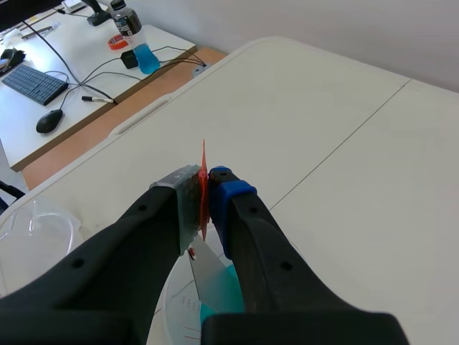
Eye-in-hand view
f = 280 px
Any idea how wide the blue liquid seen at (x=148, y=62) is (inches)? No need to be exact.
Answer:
2 inches or so.
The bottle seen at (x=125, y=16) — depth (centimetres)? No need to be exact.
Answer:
Around 79 centimetres.
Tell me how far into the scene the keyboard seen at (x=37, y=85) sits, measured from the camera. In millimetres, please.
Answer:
It's roughly 1045 millimetres from the lens.
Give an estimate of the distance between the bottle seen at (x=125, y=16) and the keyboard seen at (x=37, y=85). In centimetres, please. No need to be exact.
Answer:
Best guess: 51 centimetres.
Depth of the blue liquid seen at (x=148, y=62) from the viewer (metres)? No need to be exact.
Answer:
It's 0.92 metres away.
